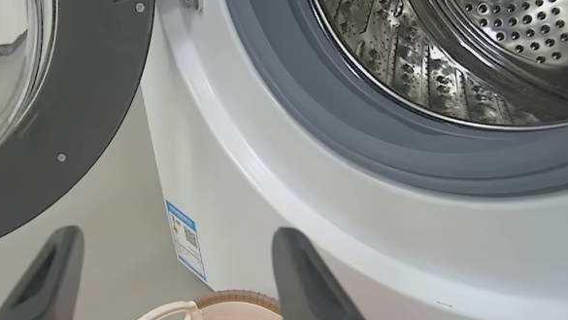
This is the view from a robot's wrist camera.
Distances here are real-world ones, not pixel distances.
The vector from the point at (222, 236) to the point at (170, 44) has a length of 8.1 inches.
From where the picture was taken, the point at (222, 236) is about 19.6 inches away.
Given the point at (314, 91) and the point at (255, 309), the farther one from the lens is the point at (255, 309).
